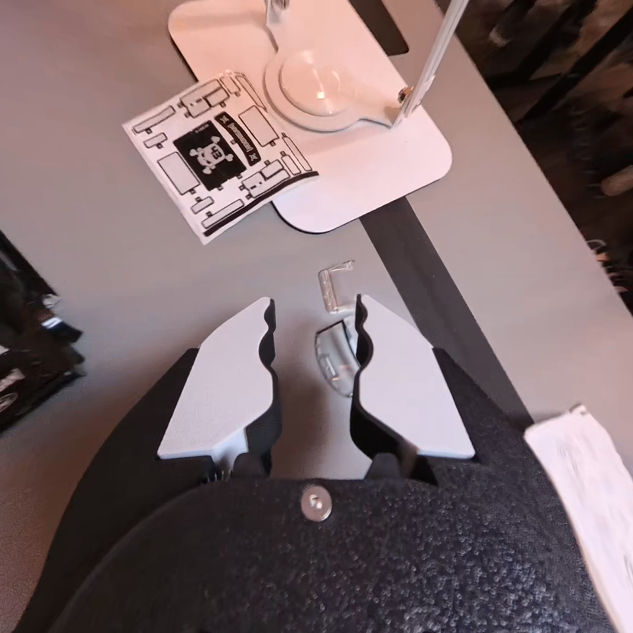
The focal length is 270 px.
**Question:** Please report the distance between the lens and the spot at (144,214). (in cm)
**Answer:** 17.9

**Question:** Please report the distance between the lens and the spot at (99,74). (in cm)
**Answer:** 19.5

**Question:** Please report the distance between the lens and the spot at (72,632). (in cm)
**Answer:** 3.6

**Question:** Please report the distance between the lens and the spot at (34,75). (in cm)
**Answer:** 18.5

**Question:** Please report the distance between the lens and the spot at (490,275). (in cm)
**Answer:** 21.9

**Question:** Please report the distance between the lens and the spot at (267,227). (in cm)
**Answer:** 19.3

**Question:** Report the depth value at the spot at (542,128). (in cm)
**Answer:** 134.3

